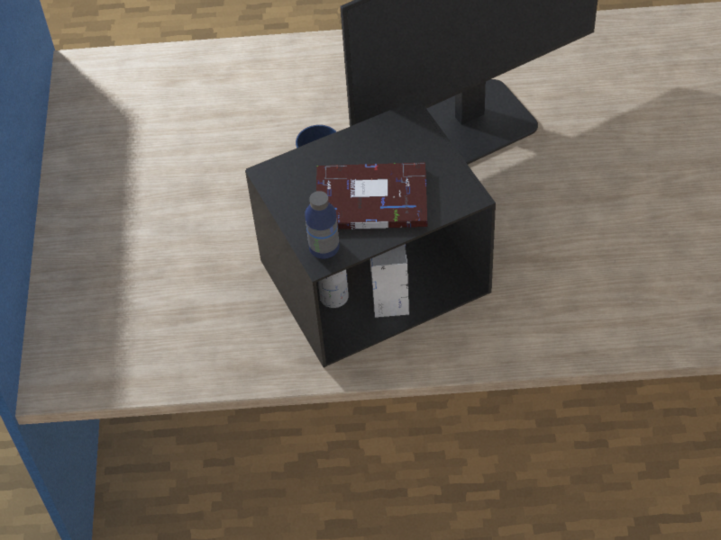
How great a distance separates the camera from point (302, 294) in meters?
2.463

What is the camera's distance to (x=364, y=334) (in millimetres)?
2586

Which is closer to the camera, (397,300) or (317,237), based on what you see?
(317,237)

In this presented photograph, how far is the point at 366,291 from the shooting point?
2643 mm

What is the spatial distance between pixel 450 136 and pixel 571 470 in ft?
2.701

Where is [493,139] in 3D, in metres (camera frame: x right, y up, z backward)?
(0.267, 0.264, -2.848)

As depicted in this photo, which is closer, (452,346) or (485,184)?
(452,346)

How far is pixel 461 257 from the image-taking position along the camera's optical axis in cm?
267.9

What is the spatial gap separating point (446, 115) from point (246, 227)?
0.480m

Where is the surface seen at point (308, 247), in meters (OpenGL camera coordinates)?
(-0.087, 0.037, -2.384)

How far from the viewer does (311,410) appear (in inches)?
128.69

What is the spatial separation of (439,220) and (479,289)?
0.892 ft

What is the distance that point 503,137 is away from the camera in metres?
2.849

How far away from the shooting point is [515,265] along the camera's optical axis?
2.669 m

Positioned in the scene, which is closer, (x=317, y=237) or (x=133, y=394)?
(x=317, y=237)

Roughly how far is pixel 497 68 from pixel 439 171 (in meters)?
0.409

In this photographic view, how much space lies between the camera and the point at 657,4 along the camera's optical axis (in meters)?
4.011
